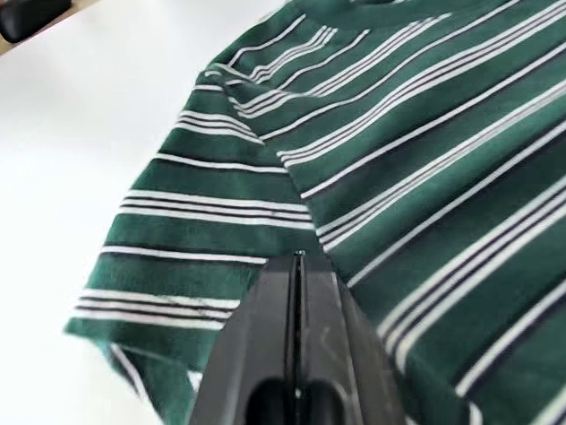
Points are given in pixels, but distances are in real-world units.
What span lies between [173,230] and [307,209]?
4.8 cm

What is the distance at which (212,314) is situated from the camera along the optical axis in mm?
80

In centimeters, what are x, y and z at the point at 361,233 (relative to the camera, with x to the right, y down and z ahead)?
(2.6, 0.7, 8.9)

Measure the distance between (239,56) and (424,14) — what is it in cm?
10.4

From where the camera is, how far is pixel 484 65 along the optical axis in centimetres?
12.8

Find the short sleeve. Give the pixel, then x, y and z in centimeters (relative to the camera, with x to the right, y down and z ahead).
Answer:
(193, 221), at (-3.2, 0.4, 9.8)

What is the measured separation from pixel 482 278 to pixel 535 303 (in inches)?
0.48

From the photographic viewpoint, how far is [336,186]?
0.099 m

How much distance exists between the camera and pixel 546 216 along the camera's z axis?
0.255 ft

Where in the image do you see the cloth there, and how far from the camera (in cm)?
(287, 238), 9.3 cm

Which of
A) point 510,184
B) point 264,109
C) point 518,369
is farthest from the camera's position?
point 264,109

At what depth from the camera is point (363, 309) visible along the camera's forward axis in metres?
0.073

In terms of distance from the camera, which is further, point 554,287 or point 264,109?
point 264,109

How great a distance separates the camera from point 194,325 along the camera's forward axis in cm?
7.8

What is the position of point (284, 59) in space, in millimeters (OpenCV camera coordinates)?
(1, -81, 151)

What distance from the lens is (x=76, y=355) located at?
0.096 metres

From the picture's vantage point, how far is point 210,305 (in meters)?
0.081

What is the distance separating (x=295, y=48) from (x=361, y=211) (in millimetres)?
109

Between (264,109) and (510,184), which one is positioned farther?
(264,109)
